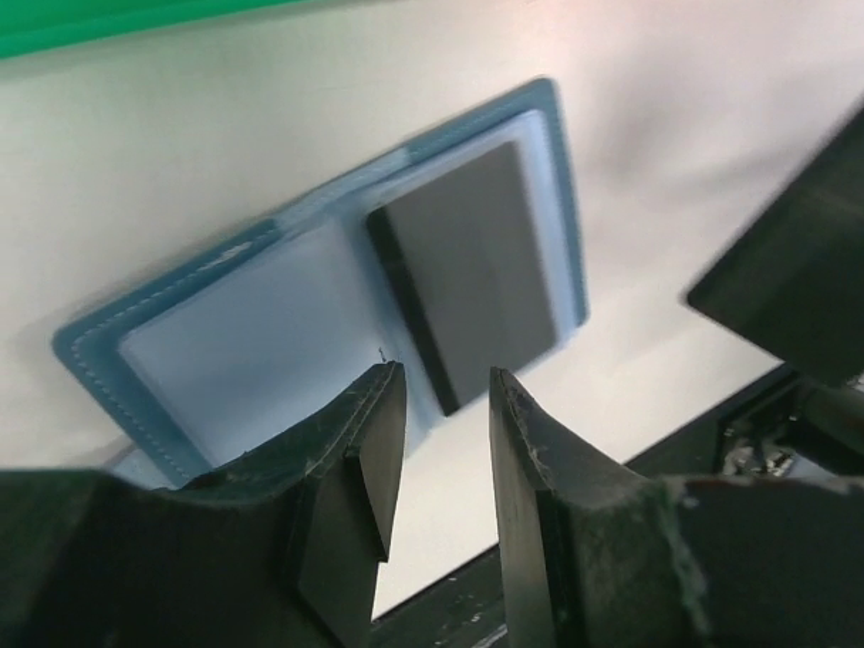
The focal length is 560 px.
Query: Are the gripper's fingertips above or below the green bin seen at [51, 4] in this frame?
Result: The gripper's fingertips appear below the green bin seen at [51, 4] in the frame.
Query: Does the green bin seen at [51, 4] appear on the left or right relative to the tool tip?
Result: Left.
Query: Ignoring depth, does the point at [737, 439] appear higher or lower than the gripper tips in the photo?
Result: In the photo, the point at [737, 439] appears lower than the gripper tips.
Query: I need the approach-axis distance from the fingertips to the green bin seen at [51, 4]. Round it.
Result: 1 inch.
